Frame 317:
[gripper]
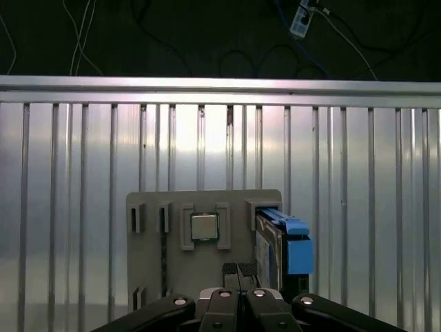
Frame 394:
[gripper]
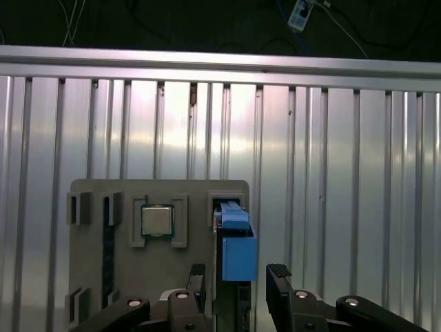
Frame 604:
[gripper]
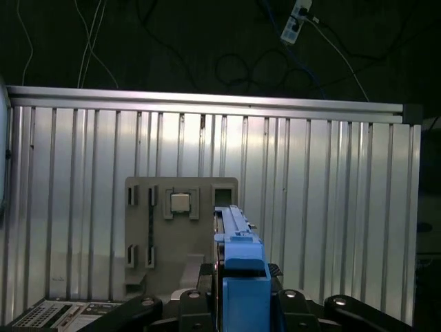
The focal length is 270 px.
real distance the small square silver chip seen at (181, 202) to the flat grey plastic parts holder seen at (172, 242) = 7.8 centimeters
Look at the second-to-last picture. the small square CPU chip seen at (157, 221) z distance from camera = 30.3 centimeters
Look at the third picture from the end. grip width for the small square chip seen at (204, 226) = 3.4 centimeters
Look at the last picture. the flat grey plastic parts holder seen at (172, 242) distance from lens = 50.3 centimeters
